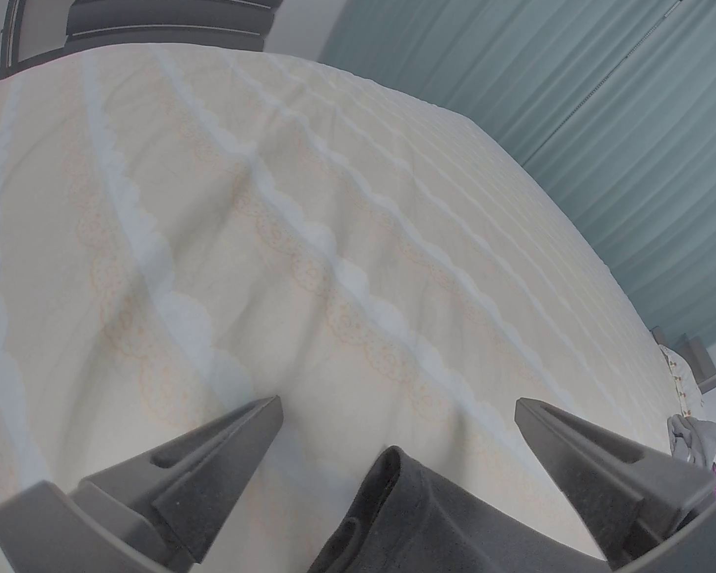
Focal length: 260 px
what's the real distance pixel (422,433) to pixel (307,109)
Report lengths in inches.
Around 11.3 in.

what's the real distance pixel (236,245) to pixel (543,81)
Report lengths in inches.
Around 60.3 in.

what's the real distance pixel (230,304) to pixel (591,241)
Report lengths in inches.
Around 62.6 in.

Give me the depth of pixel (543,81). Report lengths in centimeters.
Around 81.8 cm.

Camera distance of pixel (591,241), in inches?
Around 39.5 in.

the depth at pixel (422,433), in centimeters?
Around 10.3 cm.

